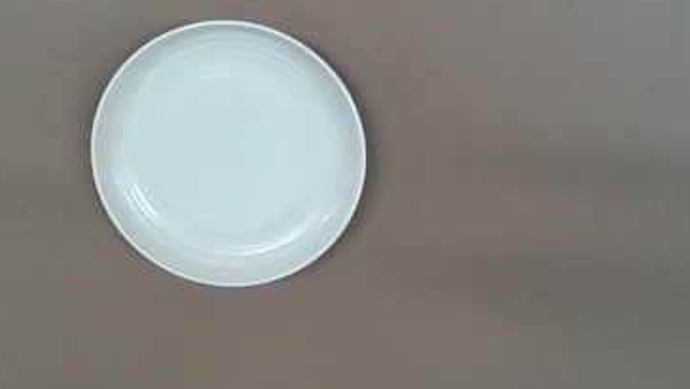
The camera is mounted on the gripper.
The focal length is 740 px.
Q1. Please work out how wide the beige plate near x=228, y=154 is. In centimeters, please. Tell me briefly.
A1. Edge to edge, the beige plate near x=228, y=154 spans 20.1 centimeters.

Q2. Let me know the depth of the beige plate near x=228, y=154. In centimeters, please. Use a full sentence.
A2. The camera's distance to the beige plate near x=228, y=154 comes out to 54.9 centimeters.

